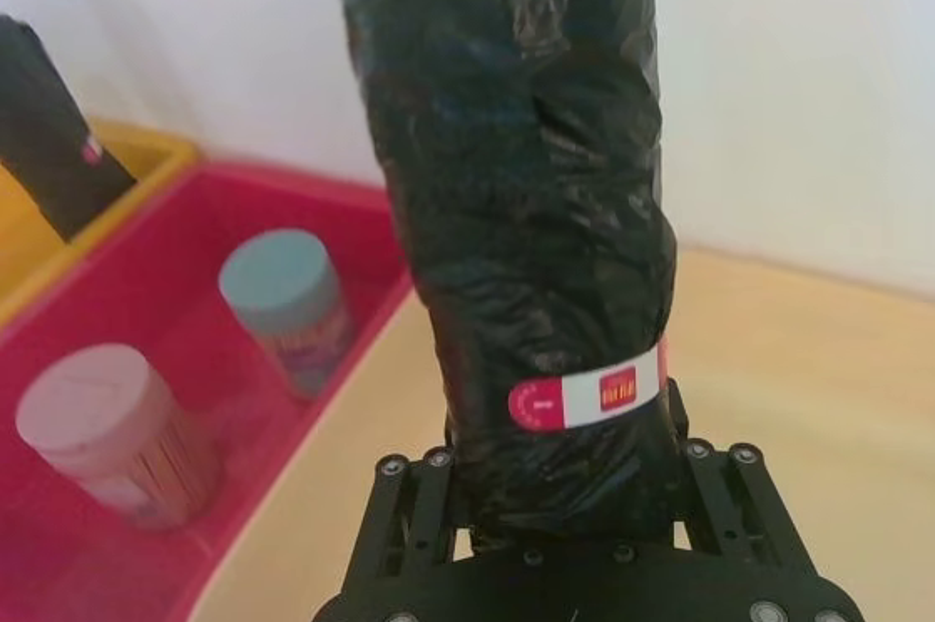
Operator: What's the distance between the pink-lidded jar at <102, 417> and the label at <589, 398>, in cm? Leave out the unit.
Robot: 23.3
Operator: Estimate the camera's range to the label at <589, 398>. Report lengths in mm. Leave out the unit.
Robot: 99
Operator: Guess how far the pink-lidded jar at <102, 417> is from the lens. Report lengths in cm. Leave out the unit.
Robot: 25.0
